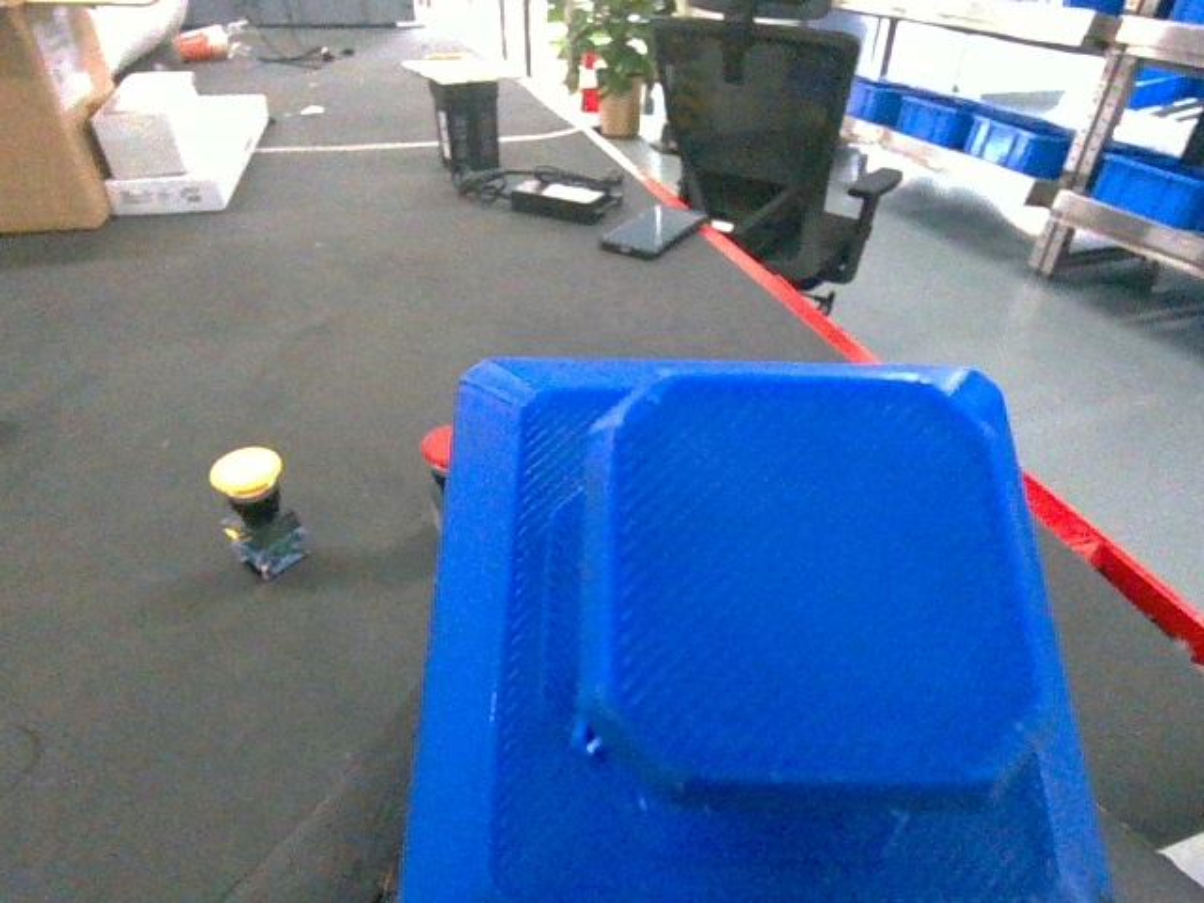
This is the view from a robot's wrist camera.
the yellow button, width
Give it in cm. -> Approximately 4.0 centimeters.
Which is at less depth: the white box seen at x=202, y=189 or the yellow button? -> The yellow button.
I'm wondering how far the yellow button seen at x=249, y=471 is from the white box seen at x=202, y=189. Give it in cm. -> Approximately 77.4 centimeters.
